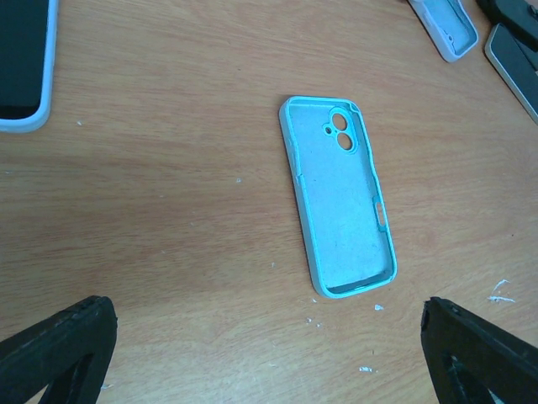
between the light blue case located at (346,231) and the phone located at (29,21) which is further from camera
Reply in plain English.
the light blue case
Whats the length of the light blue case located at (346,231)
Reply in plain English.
Around 15.2 centimetres, longest side.
